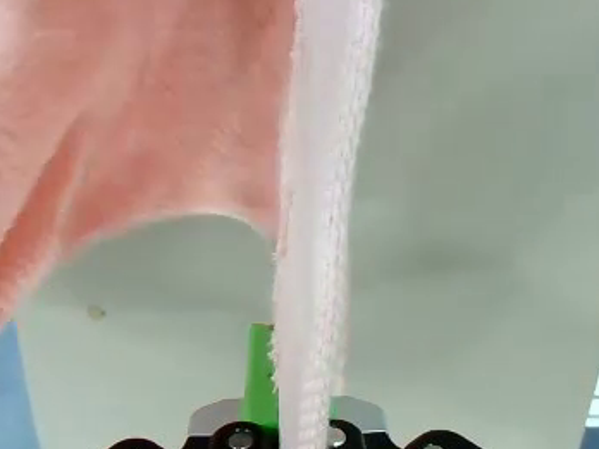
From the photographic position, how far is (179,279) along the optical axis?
574mm

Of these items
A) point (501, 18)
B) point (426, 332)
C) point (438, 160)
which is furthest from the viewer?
point (426, 332)

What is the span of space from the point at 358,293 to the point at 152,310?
7.84 inches

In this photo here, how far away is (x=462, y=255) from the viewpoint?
20.85 inches

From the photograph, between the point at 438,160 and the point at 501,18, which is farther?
the point at 438,160

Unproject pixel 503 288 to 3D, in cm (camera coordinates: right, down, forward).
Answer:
(18.1, 5.8, 53.4)

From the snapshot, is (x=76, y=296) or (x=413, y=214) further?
(x=76, y=296)

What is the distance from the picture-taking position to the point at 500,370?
0.559 meters

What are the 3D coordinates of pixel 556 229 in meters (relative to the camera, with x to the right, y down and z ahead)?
(0.223, 0.006, 0.511)

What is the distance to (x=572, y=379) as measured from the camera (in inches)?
21.76

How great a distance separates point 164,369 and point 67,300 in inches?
4.72

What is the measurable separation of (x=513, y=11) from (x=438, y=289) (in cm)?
24.8

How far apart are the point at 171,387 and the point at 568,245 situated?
0.407m

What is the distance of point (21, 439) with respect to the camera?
6.052ft

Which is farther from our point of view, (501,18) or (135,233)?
(135,233)

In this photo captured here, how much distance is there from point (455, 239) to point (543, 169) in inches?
3.81

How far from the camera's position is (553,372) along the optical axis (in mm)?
553

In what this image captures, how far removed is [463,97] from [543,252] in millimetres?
154

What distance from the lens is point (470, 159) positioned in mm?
504

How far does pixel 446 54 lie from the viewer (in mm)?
480

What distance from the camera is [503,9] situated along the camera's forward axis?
462mm

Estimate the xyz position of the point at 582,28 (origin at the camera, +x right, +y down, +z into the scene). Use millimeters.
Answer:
(232, -158, 457)

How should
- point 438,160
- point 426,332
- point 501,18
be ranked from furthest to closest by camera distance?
point 426,332 > point 438,160 > point 501,18
